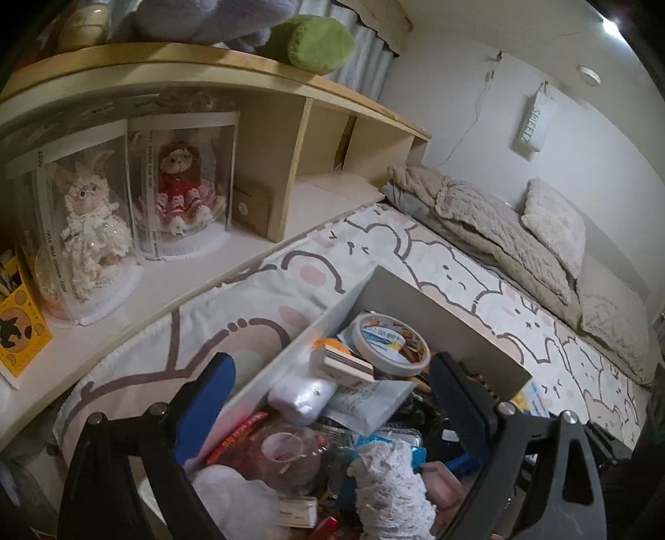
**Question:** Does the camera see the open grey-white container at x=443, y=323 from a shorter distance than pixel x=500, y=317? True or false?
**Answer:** True

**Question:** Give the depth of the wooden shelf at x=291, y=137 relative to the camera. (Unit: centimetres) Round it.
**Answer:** 32 centimetres

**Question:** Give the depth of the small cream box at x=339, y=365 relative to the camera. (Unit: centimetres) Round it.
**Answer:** 19 centimetres

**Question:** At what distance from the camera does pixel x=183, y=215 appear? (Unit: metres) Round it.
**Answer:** 0.33 metres

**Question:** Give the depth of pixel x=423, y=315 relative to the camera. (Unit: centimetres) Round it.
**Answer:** 29 centimetres

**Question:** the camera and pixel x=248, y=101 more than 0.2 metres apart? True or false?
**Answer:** True

